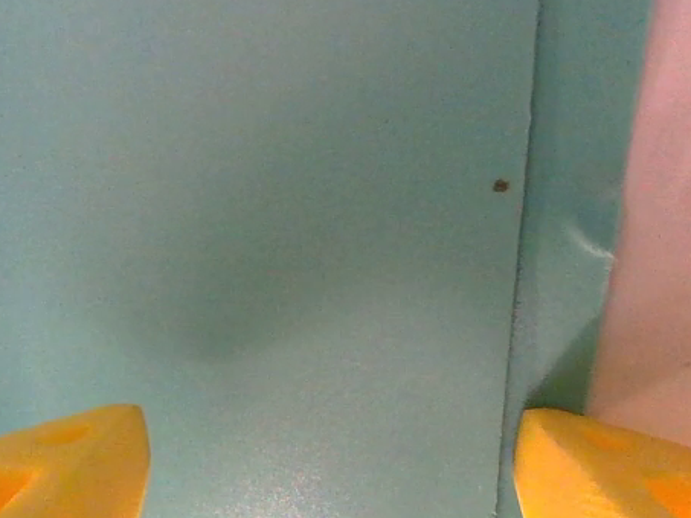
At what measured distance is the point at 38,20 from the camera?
0.083 metres

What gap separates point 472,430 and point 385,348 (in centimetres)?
1.9

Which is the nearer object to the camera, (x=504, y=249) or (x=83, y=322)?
(x=504, y=249)

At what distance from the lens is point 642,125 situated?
0.218 ft

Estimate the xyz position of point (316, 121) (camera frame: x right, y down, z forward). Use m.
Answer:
(-0.004, -0.018, 0.078)

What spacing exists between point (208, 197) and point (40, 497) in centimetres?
4.4

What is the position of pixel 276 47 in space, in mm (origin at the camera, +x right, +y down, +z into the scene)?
(-9, -27, 74)

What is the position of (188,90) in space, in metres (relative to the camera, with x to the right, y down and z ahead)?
(-0.022, -0.023, 0.081)

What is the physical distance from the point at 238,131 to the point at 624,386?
64 mm

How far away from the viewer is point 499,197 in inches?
2.97

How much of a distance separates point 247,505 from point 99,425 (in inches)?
1.99

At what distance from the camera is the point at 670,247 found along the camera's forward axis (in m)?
0.073

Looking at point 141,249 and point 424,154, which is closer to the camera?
point 424,154

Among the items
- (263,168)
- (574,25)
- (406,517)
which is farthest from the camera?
(406,517)

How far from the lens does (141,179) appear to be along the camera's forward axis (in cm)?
9.1

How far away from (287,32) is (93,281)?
2.34 inches

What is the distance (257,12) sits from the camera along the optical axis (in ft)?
0.239

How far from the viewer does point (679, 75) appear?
63 millimetres

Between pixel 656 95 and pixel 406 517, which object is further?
pixel 406 517

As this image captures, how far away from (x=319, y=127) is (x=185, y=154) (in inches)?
0.86

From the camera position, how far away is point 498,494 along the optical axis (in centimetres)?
10.1

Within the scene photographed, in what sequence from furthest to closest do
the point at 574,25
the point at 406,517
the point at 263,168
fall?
1. the point at 406,517
2. the point at 263,168
3. the point at 574,25

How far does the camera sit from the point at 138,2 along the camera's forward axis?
0.252 feet
